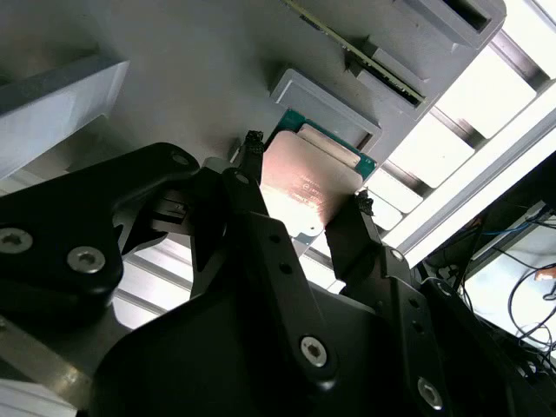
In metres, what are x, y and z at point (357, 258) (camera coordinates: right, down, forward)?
(0.030, 0.019, 0.129)

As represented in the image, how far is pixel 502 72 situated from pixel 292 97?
10.9 cm

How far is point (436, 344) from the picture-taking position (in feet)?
0.265

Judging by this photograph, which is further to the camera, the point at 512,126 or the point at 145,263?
the point at 145,263

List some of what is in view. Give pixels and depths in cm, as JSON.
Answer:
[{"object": "cpu", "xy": [308, 178], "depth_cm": 14.3}]

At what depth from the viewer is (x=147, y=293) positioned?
0.267 m

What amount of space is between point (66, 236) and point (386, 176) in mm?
178

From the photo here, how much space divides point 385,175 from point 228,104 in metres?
0.101

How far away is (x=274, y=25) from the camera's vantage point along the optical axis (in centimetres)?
15.9

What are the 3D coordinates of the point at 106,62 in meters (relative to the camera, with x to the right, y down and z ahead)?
(-0.079, -0.067, 0.160)

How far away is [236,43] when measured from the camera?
6.42 inches

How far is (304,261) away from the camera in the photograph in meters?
0.244

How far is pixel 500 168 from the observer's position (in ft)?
0.665

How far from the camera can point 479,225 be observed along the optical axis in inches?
44.12

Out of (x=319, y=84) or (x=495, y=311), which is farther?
(x=495, y=311)

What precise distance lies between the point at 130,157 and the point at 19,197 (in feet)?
0.104

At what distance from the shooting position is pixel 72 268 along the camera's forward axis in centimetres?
6.1

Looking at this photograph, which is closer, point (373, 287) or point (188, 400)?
point (188, 400)
